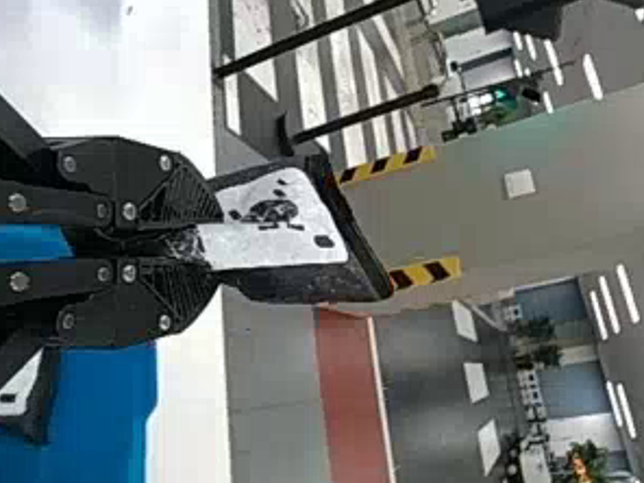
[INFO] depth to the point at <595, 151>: 2064 mm
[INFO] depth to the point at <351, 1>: 5215 mm
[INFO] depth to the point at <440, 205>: 2340 mm
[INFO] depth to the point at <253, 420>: 1837 mm
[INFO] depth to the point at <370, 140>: 4650 mm
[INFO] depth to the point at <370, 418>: 3059 mm
